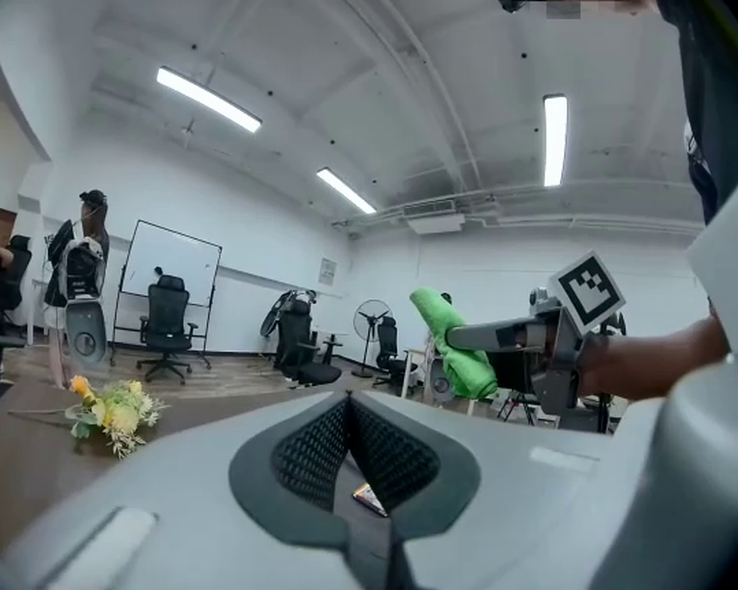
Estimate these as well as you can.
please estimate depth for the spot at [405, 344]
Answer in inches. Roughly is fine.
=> Maybe 147 inches.
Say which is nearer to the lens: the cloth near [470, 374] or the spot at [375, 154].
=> Closer: the cloth near [470, 374]
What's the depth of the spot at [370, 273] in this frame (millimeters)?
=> Roughly 4456 millimeters from the viewpoint.
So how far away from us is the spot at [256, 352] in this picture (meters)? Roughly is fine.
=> Close to 3.15 meters.
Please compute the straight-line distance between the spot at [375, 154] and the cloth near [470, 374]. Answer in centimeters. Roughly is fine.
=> It's about 318 centimeters.
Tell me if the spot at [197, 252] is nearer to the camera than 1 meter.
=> No.
